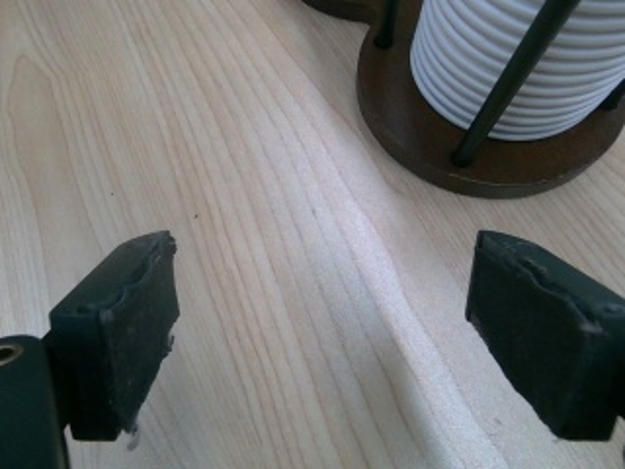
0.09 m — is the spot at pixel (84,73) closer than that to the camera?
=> No
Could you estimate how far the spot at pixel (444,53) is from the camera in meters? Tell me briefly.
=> 0.151 m.
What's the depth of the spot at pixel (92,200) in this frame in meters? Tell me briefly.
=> About 0.171 m.
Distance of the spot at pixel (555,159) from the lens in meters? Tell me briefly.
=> Roughly 0.163 m from the viewpoint.
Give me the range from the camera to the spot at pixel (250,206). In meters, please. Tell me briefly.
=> Somewhere near 0.169 m.
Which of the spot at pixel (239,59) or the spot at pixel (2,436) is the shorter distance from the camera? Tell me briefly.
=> The spot at pixel (2,436), I think.
